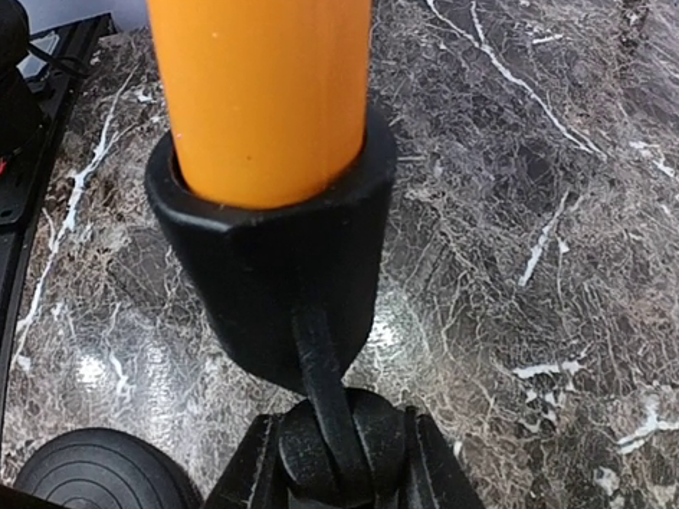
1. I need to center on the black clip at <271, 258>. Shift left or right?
left
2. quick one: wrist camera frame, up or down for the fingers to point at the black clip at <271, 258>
up
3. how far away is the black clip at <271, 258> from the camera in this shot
0.070 meters
